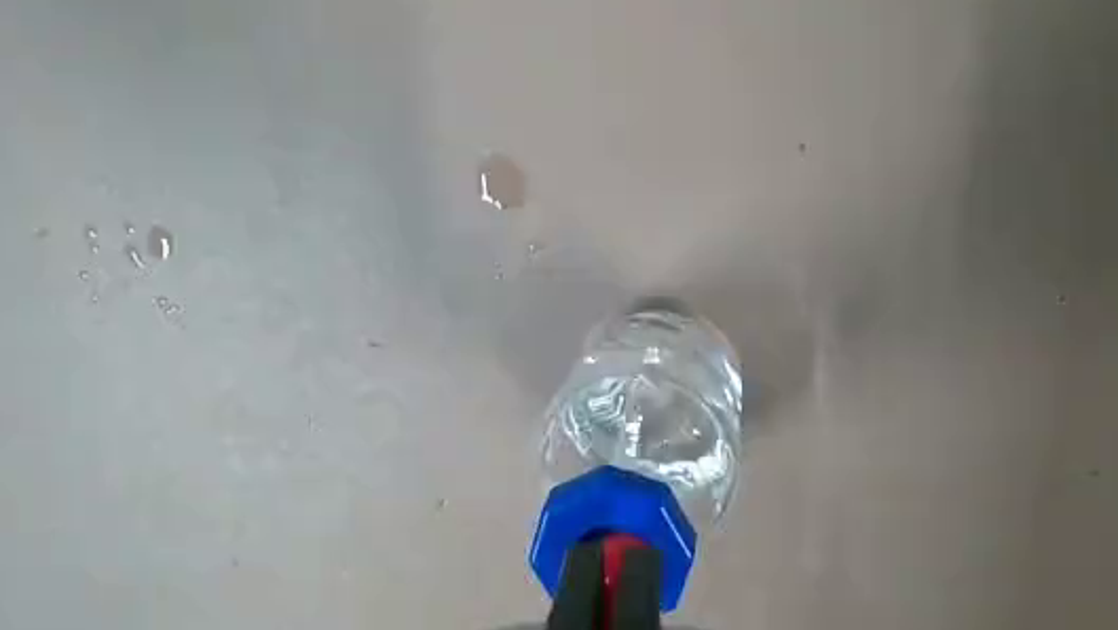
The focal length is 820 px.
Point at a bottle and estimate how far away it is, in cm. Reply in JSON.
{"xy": [647, 402], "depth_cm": 20.9}
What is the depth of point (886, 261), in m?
0.260
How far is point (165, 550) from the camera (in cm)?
31.7
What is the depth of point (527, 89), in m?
0.259
